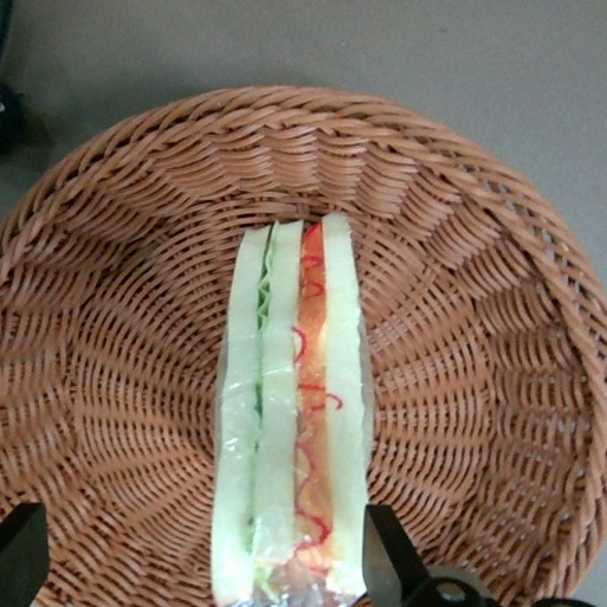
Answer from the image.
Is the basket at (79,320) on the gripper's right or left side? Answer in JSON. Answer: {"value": "left"}
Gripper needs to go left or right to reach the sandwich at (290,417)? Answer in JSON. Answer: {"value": "right"}
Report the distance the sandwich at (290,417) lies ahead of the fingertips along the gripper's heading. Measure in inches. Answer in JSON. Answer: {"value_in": 1.0}
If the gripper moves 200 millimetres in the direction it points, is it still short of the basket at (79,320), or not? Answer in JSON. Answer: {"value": false}
